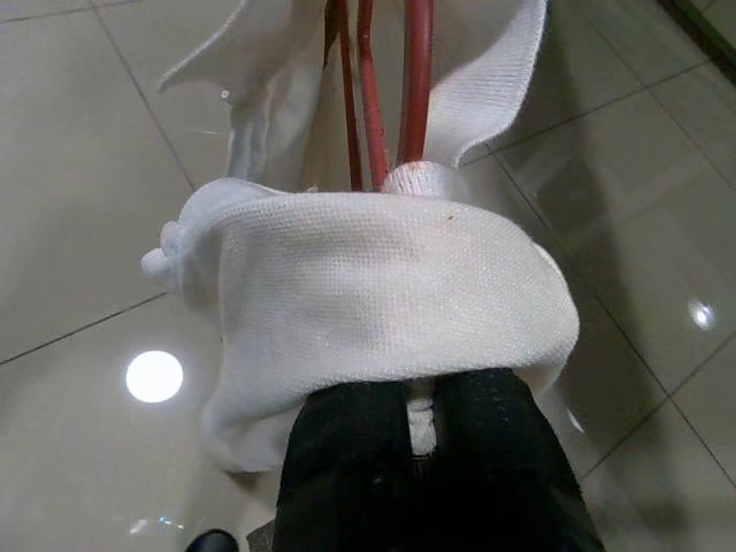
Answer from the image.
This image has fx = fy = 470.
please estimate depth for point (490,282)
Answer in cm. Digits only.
6.9

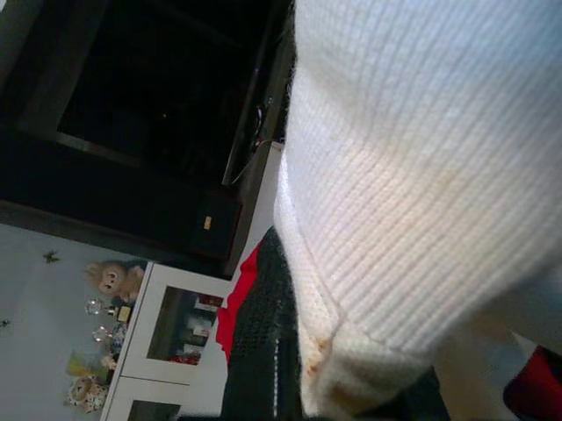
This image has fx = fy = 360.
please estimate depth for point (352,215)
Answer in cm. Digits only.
5.8

